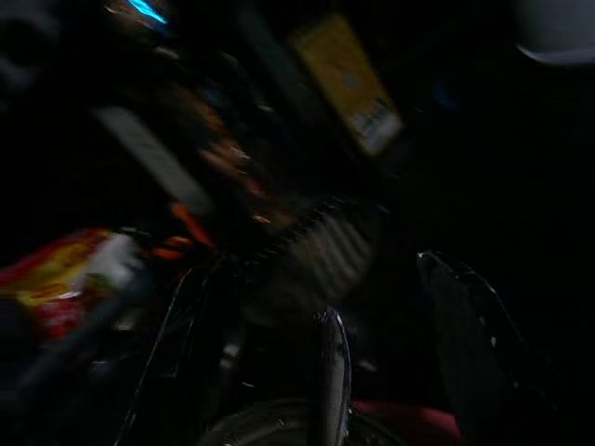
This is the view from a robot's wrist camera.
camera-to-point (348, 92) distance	15.4 inches
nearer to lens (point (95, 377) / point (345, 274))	point (345, 274)
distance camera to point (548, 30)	12.1 inches
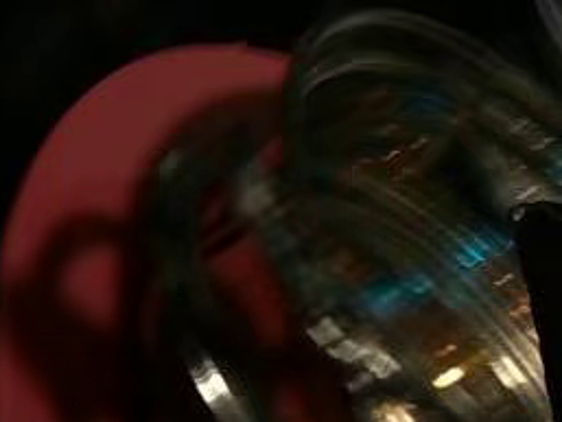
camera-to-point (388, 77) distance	7.1 inches
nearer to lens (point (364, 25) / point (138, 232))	point (138, 232)
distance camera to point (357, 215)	7.0 inches
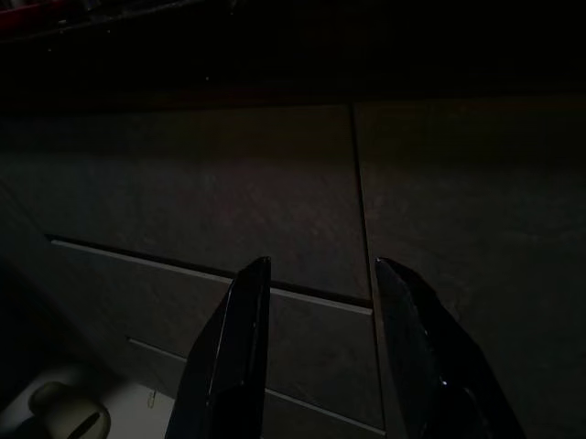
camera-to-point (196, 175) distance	12.1 inches
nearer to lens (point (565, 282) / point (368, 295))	point (565, 282)
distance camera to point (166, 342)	24.3 inches
